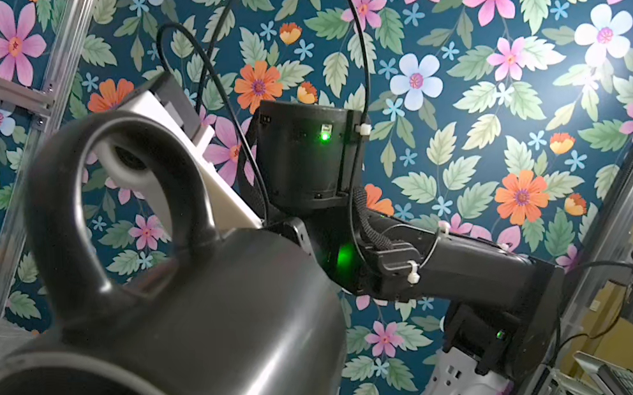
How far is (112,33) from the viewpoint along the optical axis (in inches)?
32.01

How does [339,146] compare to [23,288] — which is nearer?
[339,146]

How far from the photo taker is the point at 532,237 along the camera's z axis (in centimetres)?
80.1

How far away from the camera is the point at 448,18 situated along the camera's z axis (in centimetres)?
80.7

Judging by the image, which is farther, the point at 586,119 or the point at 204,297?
the point at 586,119

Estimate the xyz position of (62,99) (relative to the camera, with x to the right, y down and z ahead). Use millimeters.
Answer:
(-488, -172, 797)

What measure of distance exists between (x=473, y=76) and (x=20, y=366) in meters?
0.825

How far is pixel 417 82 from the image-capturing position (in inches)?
31.76

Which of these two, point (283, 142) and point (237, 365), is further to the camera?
point (283, 142)

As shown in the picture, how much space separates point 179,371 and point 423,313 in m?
0.770

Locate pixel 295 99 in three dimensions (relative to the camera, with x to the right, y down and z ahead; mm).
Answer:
(-45, -160, 809)

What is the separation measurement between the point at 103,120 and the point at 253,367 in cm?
6.8

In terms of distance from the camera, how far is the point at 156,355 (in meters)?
0.078

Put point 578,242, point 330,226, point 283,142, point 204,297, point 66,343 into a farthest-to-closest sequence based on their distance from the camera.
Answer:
point 578,242
point 330,226
point 283,142
point 204,297
point 66,343

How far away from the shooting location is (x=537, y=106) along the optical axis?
2.637 ft

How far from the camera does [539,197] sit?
31.57 inches

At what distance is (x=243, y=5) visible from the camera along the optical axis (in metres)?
0.812

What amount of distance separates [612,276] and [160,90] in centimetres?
80.6

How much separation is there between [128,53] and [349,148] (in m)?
0.671

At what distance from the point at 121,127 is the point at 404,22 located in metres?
0.767

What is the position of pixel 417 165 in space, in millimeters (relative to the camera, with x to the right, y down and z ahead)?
(172, -46, 804)

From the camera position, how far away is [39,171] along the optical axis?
91 mm

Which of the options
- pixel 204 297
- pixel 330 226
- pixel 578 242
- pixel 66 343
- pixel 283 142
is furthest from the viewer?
pixel 578 242
